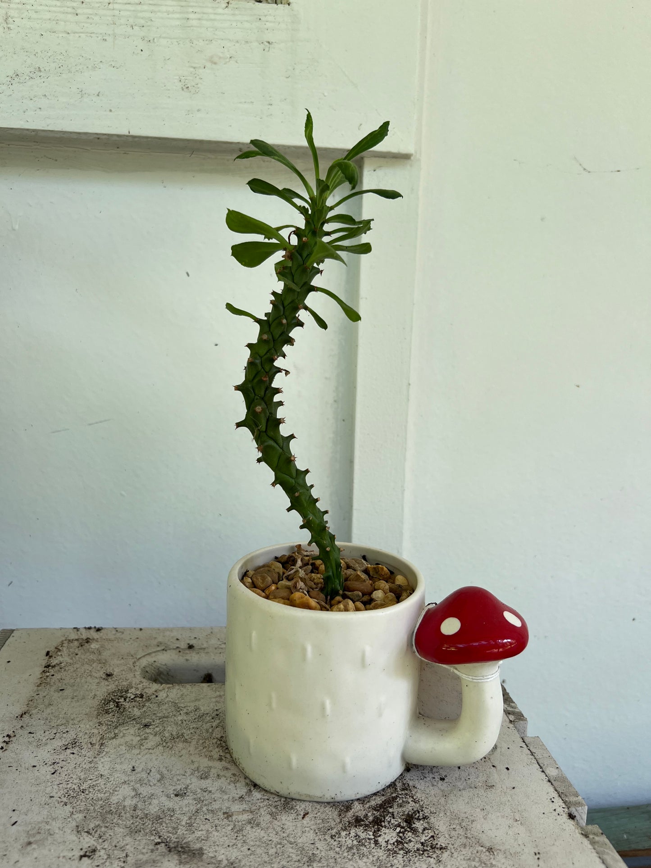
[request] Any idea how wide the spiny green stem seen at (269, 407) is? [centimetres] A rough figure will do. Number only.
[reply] 2
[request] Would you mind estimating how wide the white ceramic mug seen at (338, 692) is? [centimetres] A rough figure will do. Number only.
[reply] 12
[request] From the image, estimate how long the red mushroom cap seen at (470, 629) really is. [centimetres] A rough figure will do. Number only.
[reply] 5
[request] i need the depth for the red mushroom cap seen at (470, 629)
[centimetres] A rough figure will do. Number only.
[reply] 36
